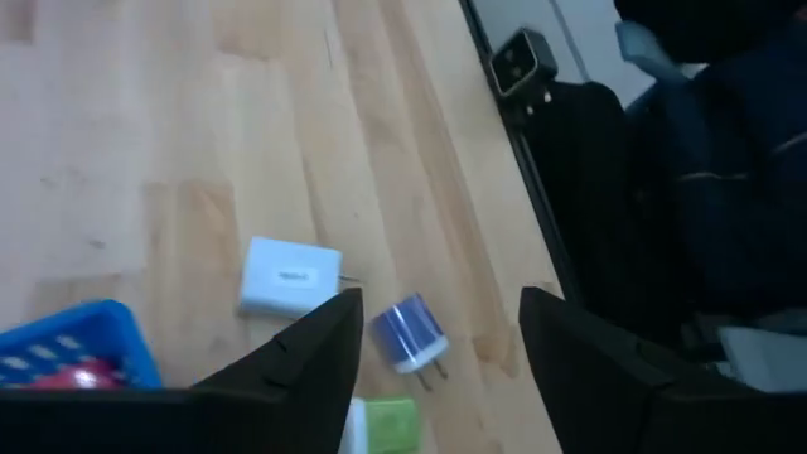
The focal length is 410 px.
How far are the fingers' ends from the white block seen at 290,279? Round it.
5 in
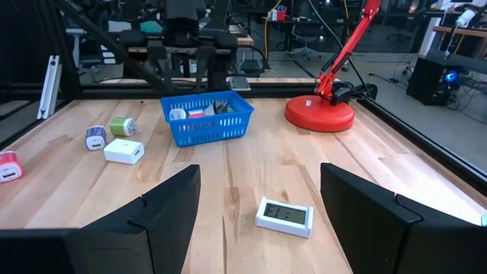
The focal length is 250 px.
How far are the fingers' ends from the white block seen at 124,151? Round it.
13 in
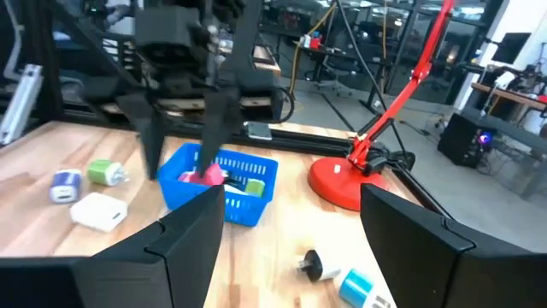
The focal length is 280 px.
How far are the fingers' ends from the blue basket seen at 248,167? Round it.
14 in
